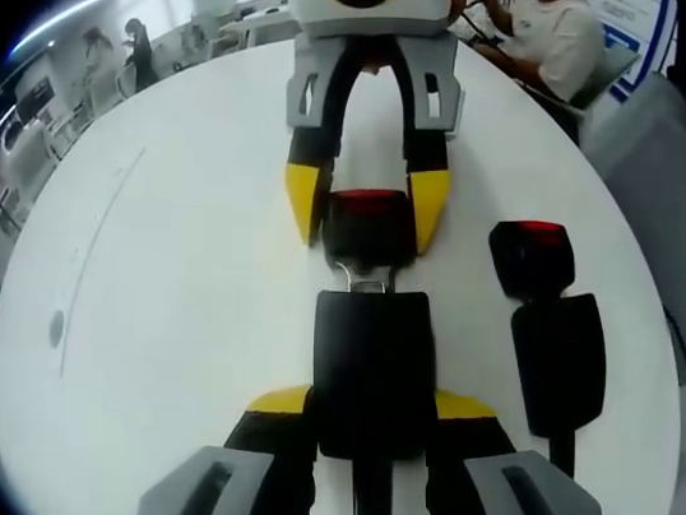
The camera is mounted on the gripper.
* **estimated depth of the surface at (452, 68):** 0.114 meters
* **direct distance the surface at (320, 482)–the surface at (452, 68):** 0.228 meters
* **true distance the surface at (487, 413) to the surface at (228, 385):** 0.127 meters
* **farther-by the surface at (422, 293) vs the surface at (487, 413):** 0.046 meters
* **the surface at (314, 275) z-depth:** 0.159 meters
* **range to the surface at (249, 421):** 0.078 meters
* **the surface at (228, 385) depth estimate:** 0.128 meters
